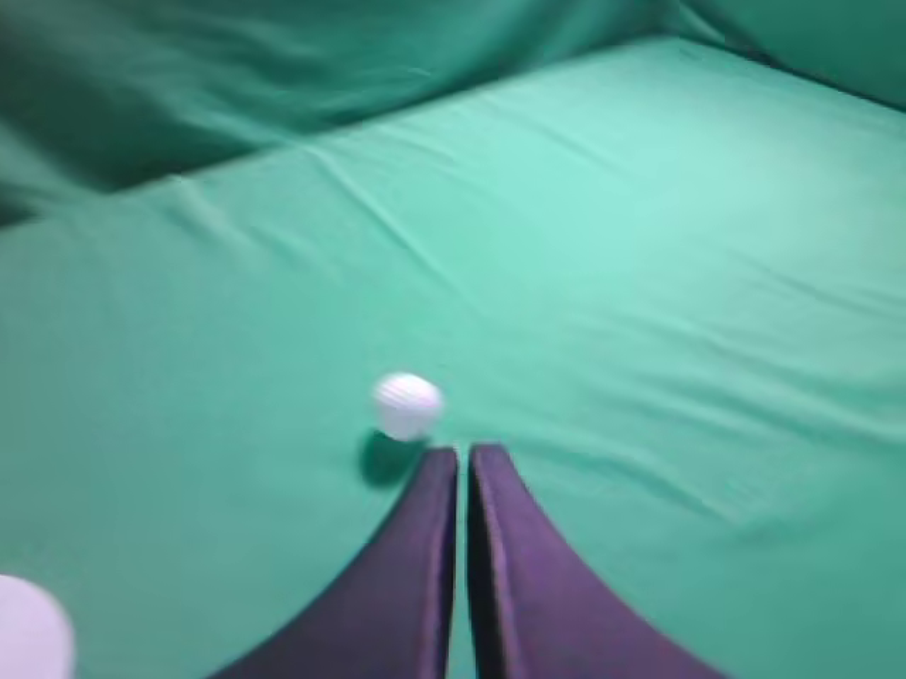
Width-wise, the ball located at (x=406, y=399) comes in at 4 cm.
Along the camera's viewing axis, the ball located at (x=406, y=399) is 40 cm out.
